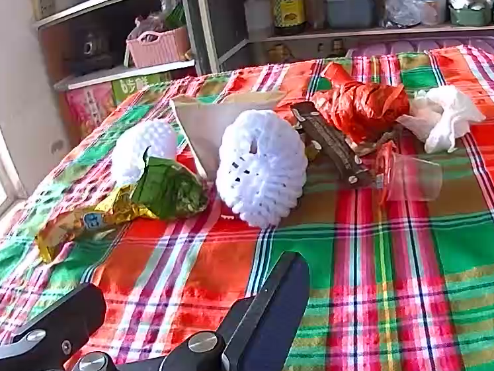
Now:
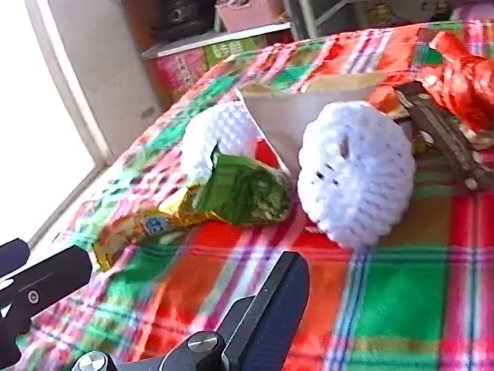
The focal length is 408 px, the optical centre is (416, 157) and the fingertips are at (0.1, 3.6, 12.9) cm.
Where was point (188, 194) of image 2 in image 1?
[120, 194]
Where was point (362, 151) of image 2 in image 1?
[267, 150]
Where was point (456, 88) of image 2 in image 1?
[341, 107]
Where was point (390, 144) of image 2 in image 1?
[289, 144]
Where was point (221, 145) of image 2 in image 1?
[151, 150]
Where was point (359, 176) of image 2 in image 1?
[265, 168]
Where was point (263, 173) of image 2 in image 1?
[185, 174]
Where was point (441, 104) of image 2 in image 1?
[329, 121]
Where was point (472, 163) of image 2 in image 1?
[353, 164]
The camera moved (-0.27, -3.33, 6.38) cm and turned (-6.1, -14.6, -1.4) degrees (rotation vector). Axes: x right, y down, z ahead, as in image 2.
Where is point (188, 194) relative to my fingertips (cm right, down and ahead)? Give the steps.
Match in image 1: (120, 194)
Lens distortion: too large to triangulate
Estimated depth ≈ 26.3 cm
Right of the camera ≈ -16.6 cm
Down from the camera ≈ 2.7 cm
From the fingertips = (right, down, depth) − fingertips = (-16.6, 2.7, 26.3) − (0.1, 3.6, 12.9) = (-16.7, -0.9, 13.4) cm
Between the fingers? no
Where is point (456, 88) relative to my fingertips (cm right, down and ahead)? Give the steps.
Match in image 1: (341, 107)
Lens distortion: small
With the camera's turn undone = (341, 107) rotated by (6.1, 14.6, 1.4) degrees = (447, 62)
Shift in y = 62 − 88 = -26 px
Pixels from centre = 62 − 157 = -95 px
Depth = (focal length × move down − pixels from centre × move ahead) ÷ shift = (408 × (-3.33) − (-95) × 6.38) ÷ (-26) = (-1358.64 − (-606.1)) ÷ (-26) = -752.54 ÷ (-26) = 28.9 cm
Right of the camera = (x − centre x) × depth ÷ focal length = (456 − 416) × 28.9 ÷ 408 = 2.8 cm
Down from the camera = (y − centre y) × depth ÷ focal length = (88 − 157) × 28.9 ÷ 408 = -4.9 cm
From the fingertips = (right, down, depth) − fingertips = (2.8, -4.9, 28.9) − (0.1, 3.6, 12.9) = (2.7, -8.5, 16.0) cm
Between the fingers? no
